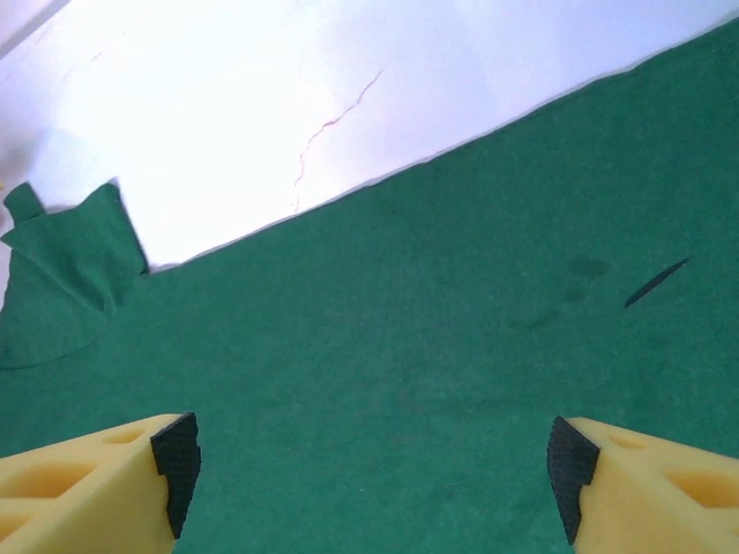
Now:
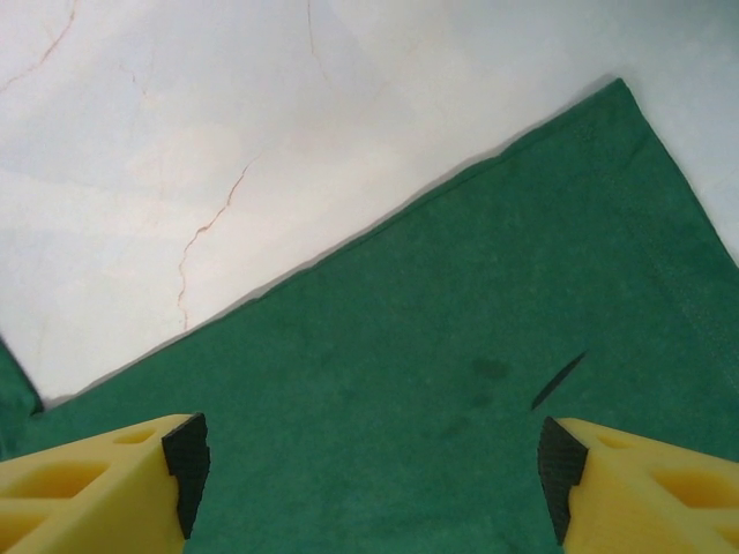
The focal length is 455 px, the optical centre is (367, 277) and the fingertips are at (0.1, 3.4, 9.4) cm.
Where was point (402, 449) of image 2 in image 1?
[487, 336]
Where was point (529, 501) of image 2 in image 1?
[606, 395]
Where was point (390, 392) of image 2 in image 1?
[485, 282]
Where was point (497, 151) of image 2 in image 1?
[629, 67]
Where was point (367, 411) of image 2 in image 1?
[459, 297]
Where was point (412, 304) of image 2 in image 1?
[521, 201]
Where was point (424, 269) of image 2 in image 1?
[538, 170]
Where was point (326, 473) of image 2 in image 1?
[407, 353]
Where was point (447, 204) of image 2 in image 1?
[572, 112]
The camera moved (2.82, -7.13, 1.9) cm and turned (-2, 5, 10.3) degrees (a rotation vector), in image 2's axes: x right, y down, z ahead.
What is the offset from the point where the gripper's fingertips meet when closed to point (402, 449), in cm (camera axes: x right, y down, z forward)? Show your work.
Same point in image 1: (487, 336)
Lens distortion: small
Corrected for the turn = (487, 336) rotated by (2, -5, -10.3) degrees = (452, 301)
Shift in y = 301 − 449 = -148 px
Pixels from centre = 301 − 277 = 24 px
Depth = (focal length × move down − pixels from centre × move ahead) ÷ shift = (455 × (-7.13) − 24 × 1.9) ÷ (-148) = (-3244.15 − 45.6) ÷ (-148) = -3289.75 ÷ (-148) = 22.2 cm
Right of the camera = (x − centre x) × depth ÷ focal length = (402 − 367) × 22.2 ÷ 455 = 1.7 cm
Down from the camera = (y − centre y) × depth ÷ focal length = (449 − 277) × 22.2 ÷ 455 = 8.4 cm
From the fingertips = (right, down, depth) − fingertips = (1.7, 8.4, 22.2) − (0.1, 3.4, 9.4) = (1.6, 5.0, 12.8) cm
Would closing now pinch that exact spot? no
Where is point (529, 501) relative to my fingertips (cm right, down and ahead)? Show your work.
Same point in image 1: (606, 395)
Lens distortion: small
Corrected for the turn = (606, 395) rotated by (2, -5, -10.3) degrees = (571, 335)
Shift in y = 335 − 501 = -166 px
Pixels from centre = 335 − 277 = 58 px
Depth = (focal length × move down − pixels from centre × move ahead) ÷ shift = (455 × (-7.13) − 58 × 1.9) ÷ (-166) = (-3244.15 − 110.2) ÷ (-166) = -3354.35 ÷ (-166) = 20.2 cm
Right of the camera ≈ 7.3 cm
Down from the camera ≈ 10.1 cm
From the fingertips = (right, down, depth) − fingertips = (7.3, 10.1, 20.2) − (0.1, 3.4, 9.4) = (7.2, 6.7, 10.8) cm
Would closing now pinch that exact spot? no
